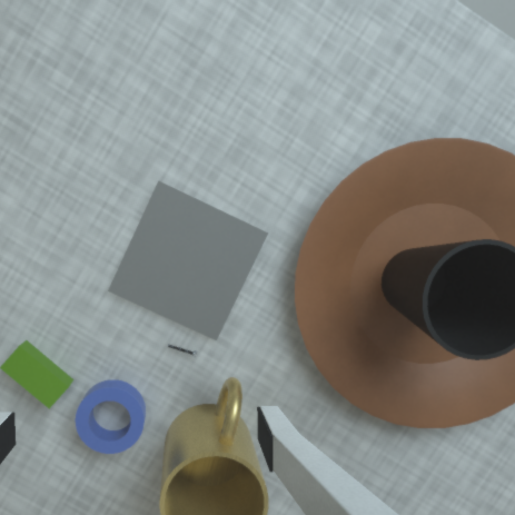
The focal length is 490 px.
Query: Estimate how much forward motion is left before the fingertips come level with the plate located at 413,216. Give it in centimeters. Number only.
Result: 21.5
Query: Estimate how much forward motion is left before the fingertips come level with the bolt located at 185,350. Give it in centimeters. Number only.
Result: 22.0
Query: Estimate how much forward motion is left before the fingertips come level with the block located at 37,374. Give it in centimeters. Number only.
Result: 20.7
Query: Estimate how much forward motion is left before the fingertips come level with the cup located at 467,295. Give it in centimeters. Number only.
Result: 18.6
Query: Estimate how much forward motion is left before the fingertips come level with the mug located at 213,481. Give it in centimeters. Number only.
Result: 22.3
Query: Estimate how much forward motion is left before the fingertips come level with the roll of tape located at 106,436. Give it in centimeters. Number only.
Result: 21.4
Query: which way to nudge the arm for the tile located at 187,260, left or right
Result: right
